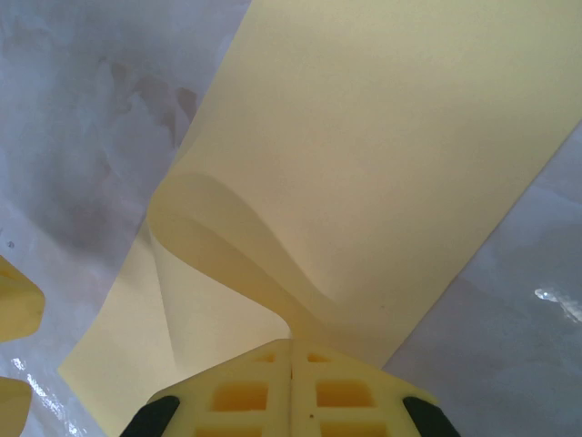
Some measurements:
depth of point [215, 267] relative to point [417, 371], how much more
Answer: 2.5 cm
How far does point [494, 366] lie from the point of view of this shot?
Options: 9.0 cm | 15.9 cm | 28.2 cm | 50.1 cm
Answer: 9.0 cm
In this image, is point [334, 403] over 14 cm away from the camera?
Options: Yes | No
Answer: No
